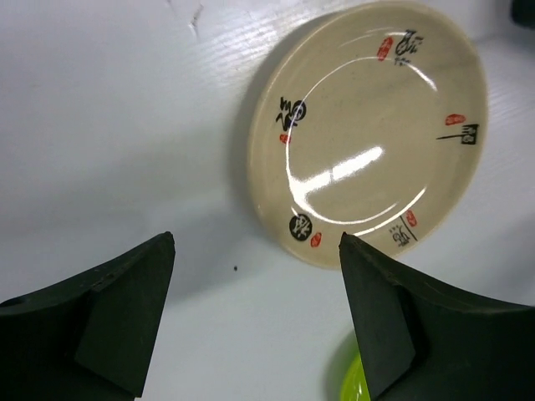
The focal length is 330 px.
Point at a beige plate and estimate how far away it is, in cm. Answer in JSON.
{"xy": [369, 129], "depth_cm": 19.2}
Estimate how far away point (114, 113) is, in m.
0.153
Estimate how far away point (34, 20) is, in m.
0.132
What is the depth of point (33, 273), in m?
0.170
